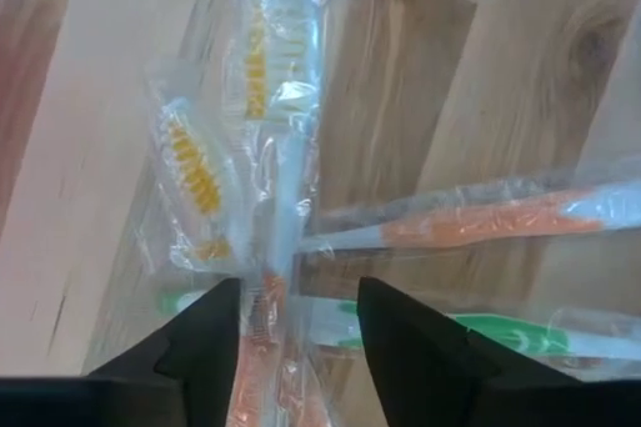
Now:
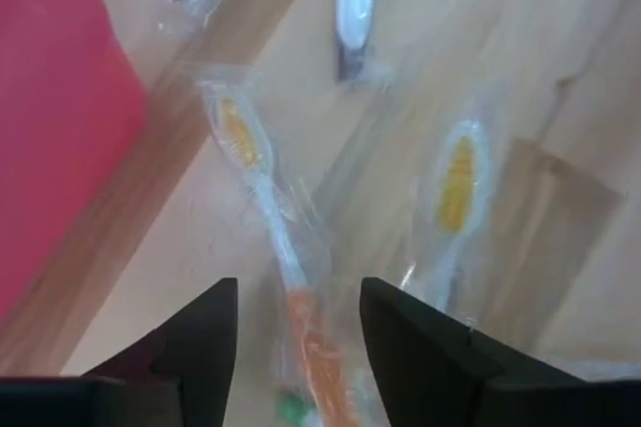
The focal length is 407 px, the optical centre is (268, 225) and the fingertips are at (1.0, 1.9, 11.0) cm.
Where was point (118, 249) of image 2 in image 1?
out of view
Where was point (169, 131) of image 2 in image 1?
[12, 70]
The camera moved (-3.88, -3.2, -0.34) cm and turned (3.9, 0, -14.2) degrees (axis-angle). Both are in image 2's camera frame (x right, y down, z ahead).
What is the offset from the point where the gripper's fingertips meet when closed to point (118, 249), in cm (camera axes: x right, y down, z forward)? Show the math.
Same point in image 1: out of view, so can't triangulate
Depth by eye ≈ 14.8 cm
Right of the camera = (x - centre x) × depth / focal length = (118 - 268) × 14.8 / 407 = -5.5 cm
Down from the camera = (y - centre y) × depth / focal length = (249 - 225) × 14.8 / 407 = 0.9 cm
Offset = (right, down, depth) - fingertips = (-5.5, 0.9, 14.8) - (1.0, 1.9, 11.0) = (-6.5, -1.0, 3.8) cm
Would closing now pinch that exact spot? no
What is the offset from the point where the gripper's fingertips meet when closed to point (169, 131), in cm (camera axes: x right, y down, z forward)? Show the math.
Same point in image 1: (12, 70)
Lens distortion: small
Corrected for the turn = (12, 70) rotated by (-3.9, 0, 14.2) degrees = (60, 45)
Shift in x = 60 - 169 = -109 px
Pixels from centre = 60 - 268 = -208 px
Depth = (focal length × move right - pixels from centre × move ahead) / shift = (407 × (-3.88) - (-208) × (-0.34)) / (-109) = (-1579.16 - 70.72) / (-109) = -1649.88 / (-109) = 15.1 cm
Right of the camera = (x - centre x) × depth / focal length = (169 - 268) × 15.1 / 407 = -3.7 cm
Down from the camera = (y - centre y) × depth / focal length = (131 - 225) × 15.1 / 407 = -3.5 cm
Offset = (right, down, depth) - fingertips = (-3.7, -3.5, 15.1) - (1.0, 1.9, 11.0) = (-4.7, -5.4, 4.1) cm
Would closing now pinch that exact spot? no
